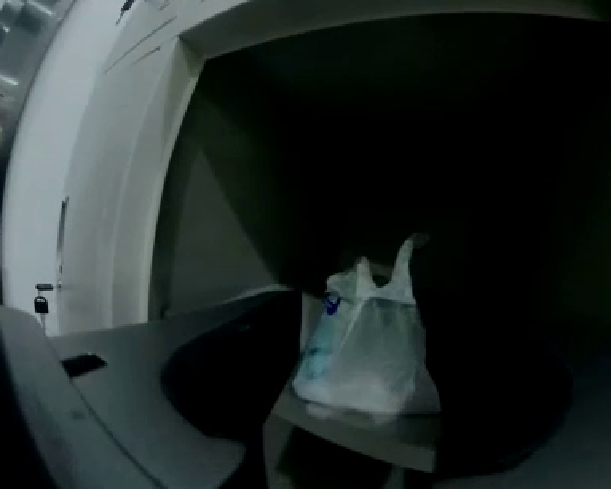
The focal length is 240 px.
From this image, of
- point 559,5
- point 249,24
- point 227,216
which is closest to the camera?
point 559,5

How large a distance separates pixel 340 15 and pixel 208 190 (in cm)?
18.9

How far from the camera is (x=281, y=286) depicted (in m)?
0.37

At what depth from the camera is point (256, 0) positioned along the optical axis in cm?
8.8

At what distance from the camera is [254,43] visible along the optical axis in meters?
0.12

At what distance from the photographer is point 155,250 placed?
0.19m

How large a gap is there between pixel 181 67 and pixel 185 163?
79 mm

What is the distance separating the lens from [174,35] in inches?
5.21

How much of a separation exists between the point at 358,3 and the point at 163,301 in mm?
248

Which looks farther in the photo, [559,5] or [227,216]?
[227,216]

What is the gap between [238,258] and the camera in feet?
0.93

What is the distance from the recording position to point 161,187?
0.521ft

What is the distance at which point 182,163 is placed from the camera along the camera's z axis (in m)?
0.19

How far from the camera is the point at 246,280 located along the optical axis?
1.000 feet

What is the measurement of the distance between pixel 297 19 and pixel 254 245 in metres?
0.24

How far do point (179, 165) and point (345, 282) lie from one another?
6.55 inches

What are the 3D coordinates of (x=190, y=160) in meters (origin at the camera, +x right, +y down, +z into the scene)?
(-0.103, -0.068, 0.200)

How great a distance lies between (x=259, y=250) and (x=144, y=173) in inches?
7.00

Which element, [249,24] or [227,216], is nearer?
[249,24]

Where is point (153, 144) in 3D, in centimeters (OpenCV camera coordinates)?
(-10.5, -6.0, 14.6)

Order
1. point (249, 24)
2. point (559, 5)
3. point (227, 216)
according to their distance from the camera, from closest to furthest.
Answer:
point (559, 5), point (249, 24), point (227, 216)

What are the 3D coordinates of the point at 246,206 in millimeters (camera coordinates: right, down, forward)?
(-67, -40, 275)
